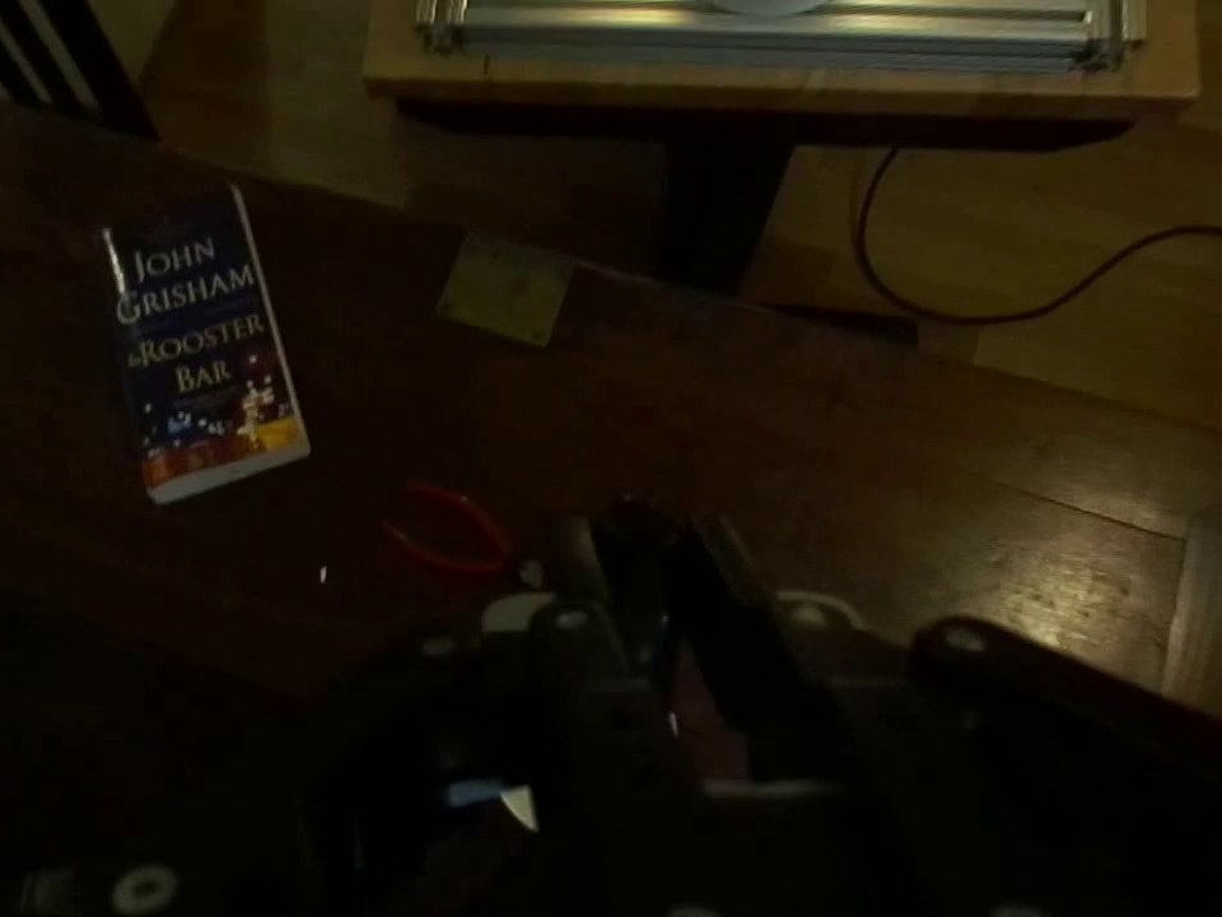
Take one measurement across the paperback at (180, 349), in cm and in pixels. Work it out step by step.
Physical span ≈ 10.4 cm
Opposite edges: (122, 365), (277, 323)
Span in the image = √((277 - 122)² + (365 - 323)²) = 161 px
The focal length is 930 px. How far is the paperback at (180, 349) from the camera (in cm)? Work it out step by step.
Depth = focal length × physical span / span in the image = 930 × 10.4 / 161 = 60.1 cm
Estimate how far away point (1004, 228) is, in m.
1.39
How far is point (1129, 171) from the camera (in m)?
1.38
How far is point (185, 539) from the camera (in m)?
0.60
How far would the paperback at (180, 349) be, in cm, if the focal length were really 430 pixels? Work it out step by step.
Depth = focal length × physical span / span in the image = 430 × 10.4 / 161 = 27.8 cm
